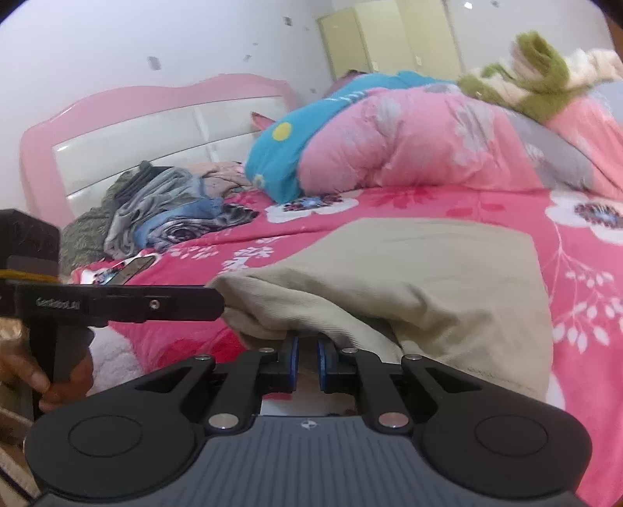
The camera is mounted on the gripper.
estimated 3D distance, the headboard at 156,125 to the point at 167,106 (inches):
4.6
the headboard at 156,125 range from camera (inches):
36.9
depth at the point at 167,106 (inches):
38.5
